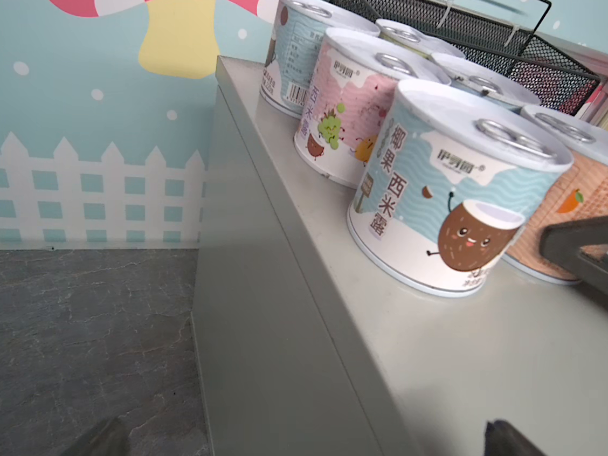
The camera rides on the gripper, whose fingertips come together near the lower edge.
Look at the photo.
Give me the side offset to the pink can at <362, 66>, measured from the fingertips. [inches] right: 1.2 in
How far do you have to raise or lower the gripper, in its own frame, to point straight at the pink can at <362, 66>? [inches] up: 3.1 in
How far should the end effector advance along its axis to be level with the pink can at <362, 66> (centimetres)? about 13.0 cm
